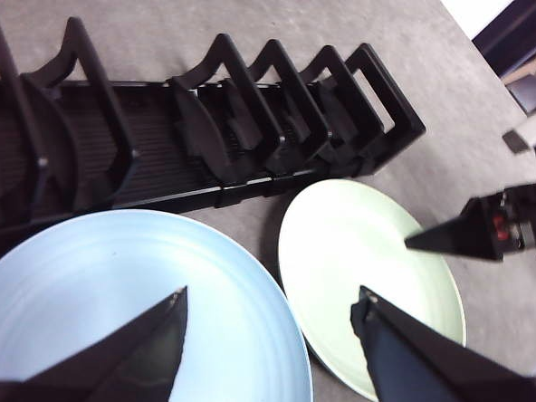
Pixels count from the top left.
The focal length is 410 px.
Lateral shift needed to align the end effector with the plate at (94, 271)? Best guess: 0.113 m to the left.
Whether the black rack at (180, 144) is to the gripper's right. Answer yes or no. no
In the direction the fingers point, how far is the plate at (94, 271) ahead of the jaws? The plate at (94, 271): 0.126 m.
Vertically, in the tool's frame, how far is it from the tool tip's line to the black rack at (180, 144)? The black rack at (180, 144) is 0.009 m up.
